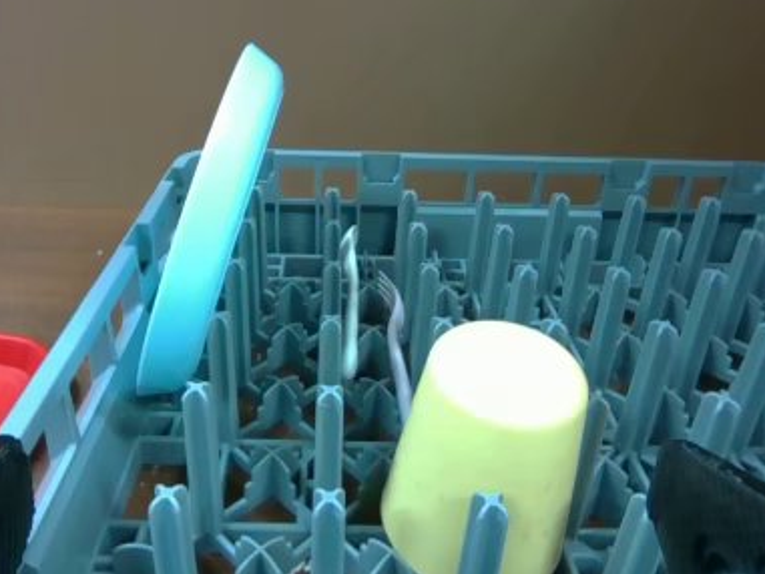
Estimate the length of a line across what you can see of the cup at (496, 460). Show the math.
True span ≈ 6.4 cm
Edges: (399, 439), (574, 477)
Apparent span = √((574 − 399)² + (477 − 439)²) = 179 px
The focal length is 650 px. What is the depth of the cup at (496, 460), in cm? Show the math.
Depth = focal length × true span ÷ apparent span = 650 × 6.4 ÷ 179 = 23.2 cm
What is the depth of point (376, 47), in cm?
57.1
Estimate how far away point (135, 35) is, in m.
0.568
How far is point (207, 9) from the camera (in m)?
0.559
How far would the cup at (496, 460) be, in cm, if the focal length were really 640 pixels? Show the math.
Depth = focal length × true span ÷ apparent span = 640 × 6.4 ÷ 179 = 22.9 cm
